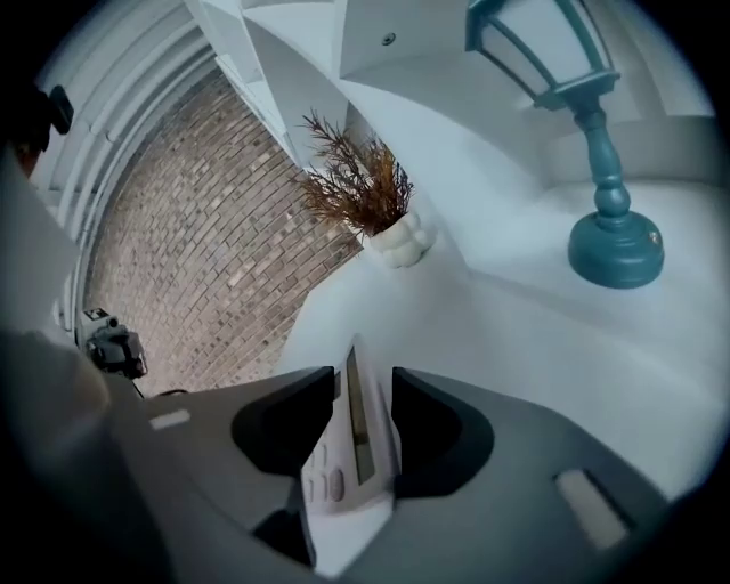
the depth at pixel (266, 191)? Report lengths in metres. Number only.
0.792
Say whether pixel (288, 288) is located less than 0.47 m from the camera that shot this. Yes or no?
No
How far apart are pixel (370, 199) and pixel (314, 338) in real space, point to point? Report lengths in metres. Number only.
0.273
What's the camera depth reading for pixel (370, 199)? Report lengths in metres. Number only.
0.247
